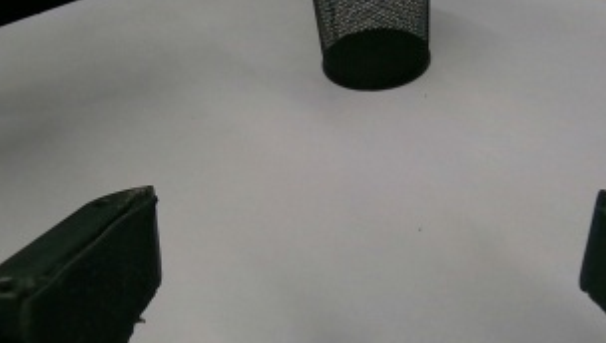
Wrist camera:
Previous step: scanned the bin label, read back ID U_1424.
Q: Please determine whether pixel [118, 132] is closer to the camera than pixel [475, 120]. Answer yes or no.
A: no
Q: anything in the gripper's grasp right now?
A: no, the jaws are open and empty
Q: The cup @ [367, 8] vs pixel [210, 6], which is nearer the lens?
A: the cup @ [367, 8]
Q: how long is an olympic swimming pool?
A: 50 metres
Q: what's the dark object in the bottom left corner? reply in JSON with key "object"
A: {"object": "gripper finger"}
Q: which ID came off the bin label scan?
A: U_1424
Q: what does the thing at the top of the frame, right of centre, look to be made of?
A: black wire mesh, probably metal
